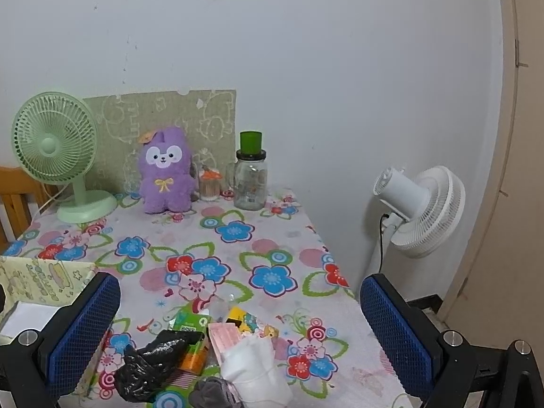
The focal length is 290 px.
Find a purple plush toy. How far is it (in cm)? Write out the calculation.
Pixel: (166, 187)
Endpoints: (140, 171), (189, 168)
Apparent size = sqrt((189 - 140)^2 + (171 - 168)^2) = 49 px
Actual size: about 12.4 cm
Depth = focal length * actual size / apparent size = 290 * 12.4 / 49 = 73.4 cm
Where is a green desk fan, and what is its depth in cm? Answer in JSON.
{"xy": [54, 134], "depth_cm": 51.2}
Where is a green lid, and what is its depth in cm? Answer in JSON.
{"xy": [250, 140], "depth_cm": 65.7}
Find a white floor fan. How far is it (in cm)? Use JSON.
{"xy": [426, 204], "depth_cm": 69.1}
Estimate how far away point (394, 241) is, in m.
0.765
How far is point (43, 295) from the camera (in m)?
0.350
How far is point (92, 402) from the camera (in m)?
0.240
